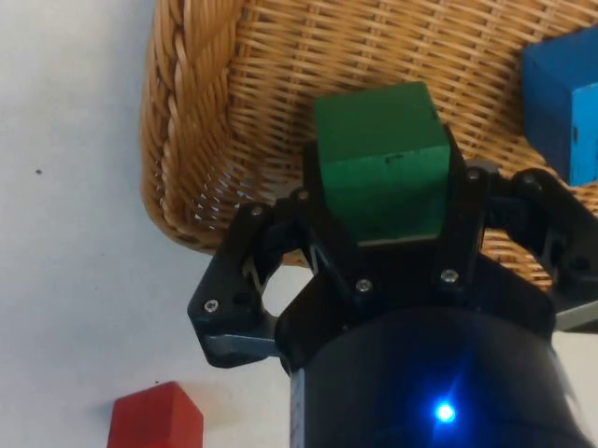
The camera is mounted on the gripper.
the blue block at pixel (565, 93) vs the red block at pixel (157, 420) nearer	the blue block
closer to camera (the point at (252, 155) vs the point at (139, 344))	the point at (252, 155)
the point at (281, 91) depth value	11 inches
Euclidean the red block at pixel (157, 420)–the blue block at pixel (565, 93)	13 inches
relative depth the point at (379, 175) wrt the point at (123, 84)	-3 inches
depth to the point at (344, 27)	10 inches
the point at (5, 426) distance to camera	17 inches
